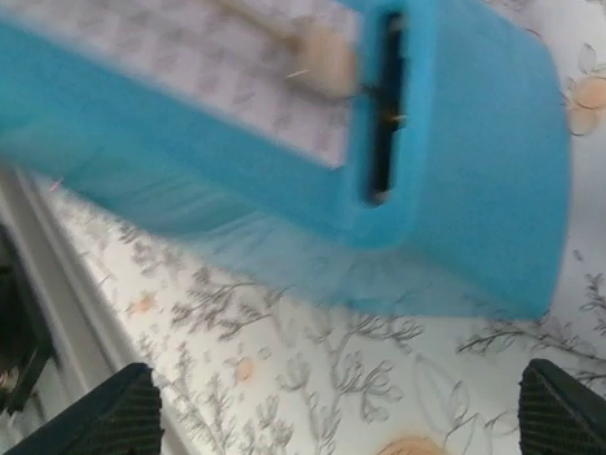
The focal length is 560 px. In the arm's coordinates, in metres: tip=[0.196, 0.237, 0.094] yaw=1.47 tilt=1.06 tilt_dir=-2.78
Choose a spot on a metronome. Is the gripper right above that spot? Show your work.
Metronome: pixel (286, 100)
Spot straight below the gripper: (542, 424)
Error right in the image: about -0.009 m
Error up in the image: about 0.062 m
Image right, in the arm's axes = (cos(yaw), sin(yaw)) = (cos(1.47), sin(1.47)) = (0.101, 0.995)
Image up, in the arm's axes = (-sin(yaw), cos(yaw)) = (-0.995, 0.101)
Move = error right * image right + error up * image up = -0.009 * (0.101, 0.995) + 0.062 * (-0.995, 0.101) = (-0.063, -0.003) m
Goal = tip + move = (0.196, 0.237) + (-0.063, -0.003) = (0.133, 0.234) m
Length of the move = sqrt((-0.063)^2 + (-0.003)^2) = 0.063 m
Lined up (within 0.02 m)? 0.063 >= 0.02, so no
